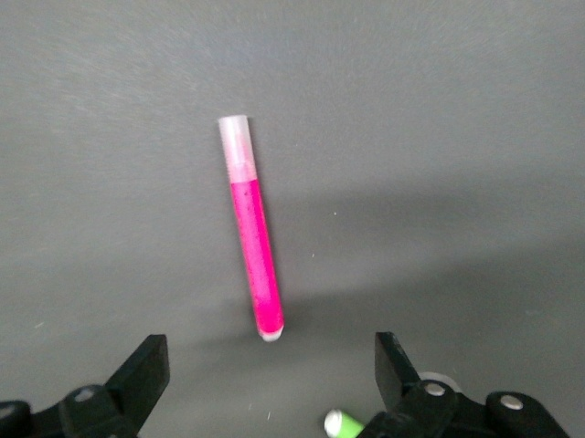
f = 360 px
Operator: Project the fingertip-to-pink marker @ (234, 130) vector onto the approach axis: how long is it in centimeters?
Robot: 4.4 cm
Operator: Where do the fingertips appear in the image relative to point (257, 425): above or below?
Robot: above
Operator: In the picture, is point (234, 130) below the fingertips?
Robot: no
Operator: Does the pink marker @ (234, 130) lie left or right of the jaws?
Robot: left
